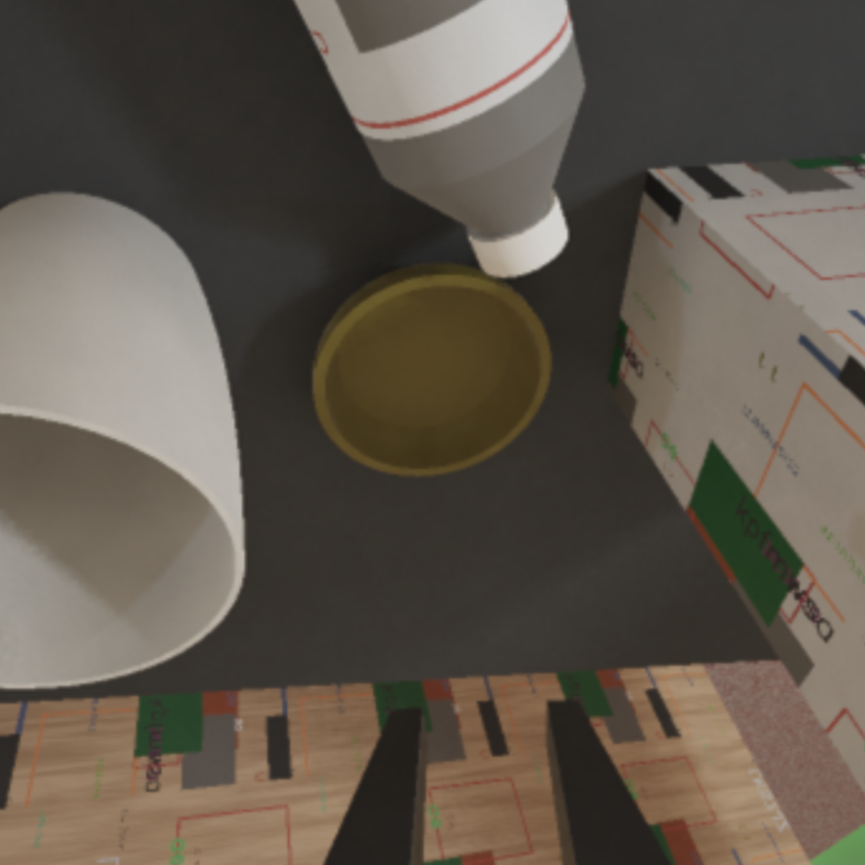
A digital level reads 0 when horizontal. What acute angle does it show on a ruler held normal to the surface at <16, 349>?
approx. 1 degree
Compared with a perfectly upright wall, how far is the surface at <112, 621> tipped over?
approx. 1 degree
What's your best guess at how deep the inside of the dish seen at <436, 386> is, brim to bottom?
approx. 0.02 metres
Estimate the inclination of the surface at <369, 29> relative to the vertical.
approx. 54 degrees
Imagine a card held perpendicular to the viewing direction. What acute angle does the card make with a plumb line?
approx. 49 degrees
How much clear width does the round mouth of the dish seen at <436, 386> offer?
approx. 0.08 metres
